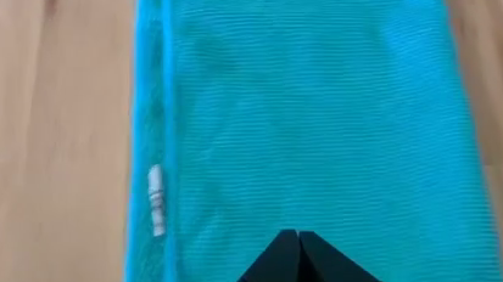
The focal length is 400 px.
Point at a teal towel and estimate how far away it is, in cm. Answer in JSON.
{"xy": [305, 128], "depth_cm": 17.4}
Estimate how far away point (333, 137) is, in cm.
17.4
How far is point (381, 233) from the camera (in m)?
0.163
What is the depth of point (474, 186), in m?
0.169
